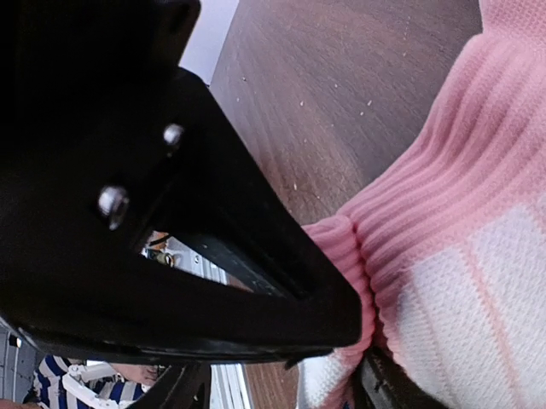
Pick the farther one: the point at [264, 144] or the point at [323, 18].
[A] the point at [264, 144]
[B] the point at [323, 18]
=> A
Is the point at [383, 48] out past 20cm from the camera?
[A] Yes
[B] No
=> B
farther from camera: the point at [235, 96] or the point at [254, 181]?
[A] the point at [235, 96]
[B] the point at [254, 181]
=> A
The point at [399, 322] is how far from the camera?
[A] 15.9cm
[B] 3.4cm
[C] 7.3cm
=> C
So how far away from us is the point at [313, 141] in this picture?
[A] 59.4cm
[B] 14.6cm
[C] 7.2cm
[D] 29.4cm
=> B
